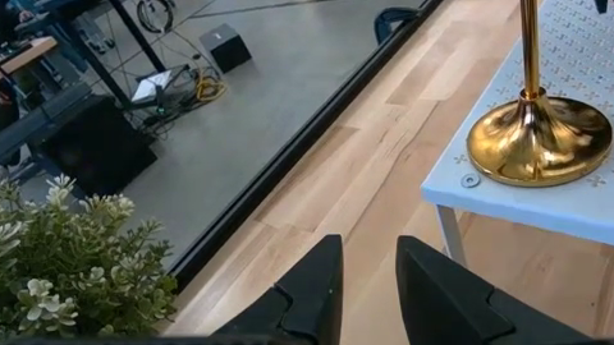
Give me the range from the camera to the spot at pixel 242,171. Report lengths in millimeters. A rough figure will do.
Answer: The distance between the lens and the spot at pixel 242,171 is 2312 mm.
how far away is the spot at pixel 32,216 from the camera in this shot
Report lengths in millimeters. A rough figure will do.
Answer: Along the camera's viewing axis, the spot at pixel 32,216 is 269 mm out.
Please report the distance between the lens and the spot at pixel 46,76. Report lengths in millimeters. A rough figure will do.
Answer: In this image, the depth of the spot at pixel 46,76 is roughly 2834 mm.
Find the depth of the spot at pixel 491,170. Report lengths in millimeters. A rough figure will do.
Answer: The z-distance from the camera to the spot at pixel 491,170 is 198 mm.
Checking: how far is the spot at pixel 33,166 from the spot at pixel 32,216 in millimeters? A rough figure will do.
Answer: From the spot at pixel 33,166 to the spot at pixel 32,216 it is 2577 mm.
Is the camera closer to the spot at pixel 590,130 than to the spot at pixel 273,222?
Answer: yes
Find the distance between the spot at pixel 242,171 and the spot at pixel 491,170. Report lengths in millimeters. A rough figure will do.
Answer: The segment joining the spot at pixel 242,171 and the spot at pixel 491,170 has a length of 2160 mm.
